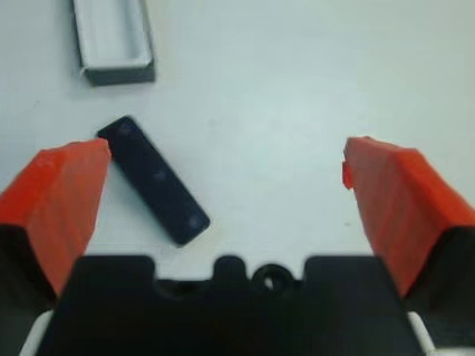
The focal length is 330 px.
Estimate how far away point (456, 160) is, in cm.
27.1
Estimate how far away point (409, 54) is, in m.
0.288
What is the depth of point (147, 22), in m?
0.218
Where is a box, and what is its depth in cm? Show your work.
Pixel: (110, 6)
Opposite edges: (74, 16), (144, 5)
Apparent size = sqrt((144 - 74)^2 + (16 - 5)^2) = 71 px
True size: about 4.4 cm
Depth = focal length * true size / apparent size = 330 * 4.4 / 71 = 20.5 cm
